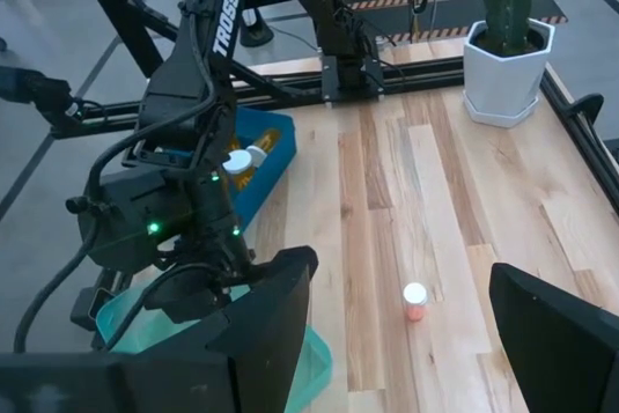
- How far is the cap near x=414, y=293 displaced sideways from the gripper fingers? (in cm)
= 5.3 right
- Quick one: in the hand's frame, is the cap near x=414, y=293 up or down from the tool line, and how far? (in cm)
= 19.1 down
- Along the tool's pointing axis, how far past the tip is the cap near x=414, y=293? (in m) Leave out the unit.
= 0.281
